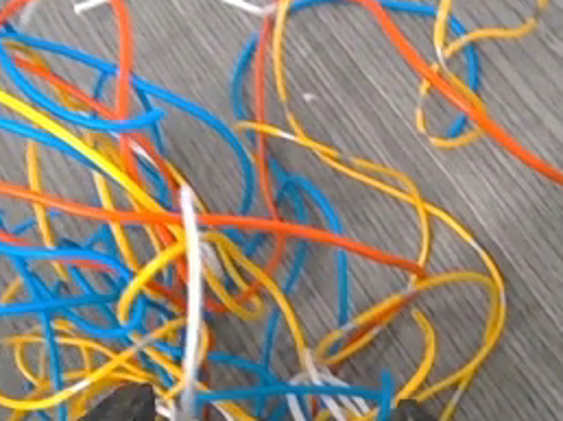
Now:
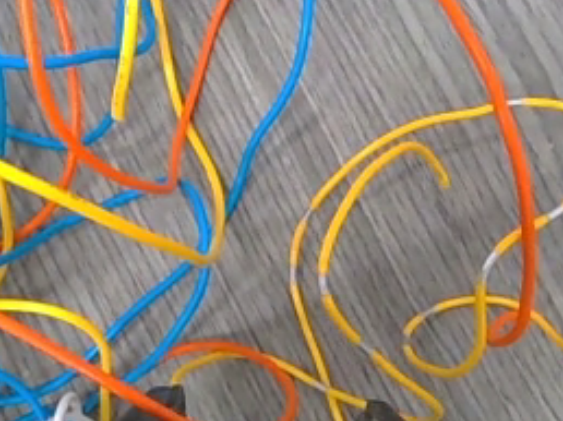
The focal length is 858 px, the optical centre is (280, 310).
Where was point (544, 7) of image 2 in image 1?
out of view
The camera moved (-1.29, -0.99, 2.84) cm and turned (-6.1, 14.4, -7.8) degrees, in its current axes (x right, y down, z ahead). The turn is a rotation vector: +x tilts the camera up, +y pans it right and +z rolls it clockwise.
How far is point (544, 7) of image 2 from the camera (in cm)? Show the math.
In image 1: out of view, so can't triangulate
Depth ≈ 17.4 cm
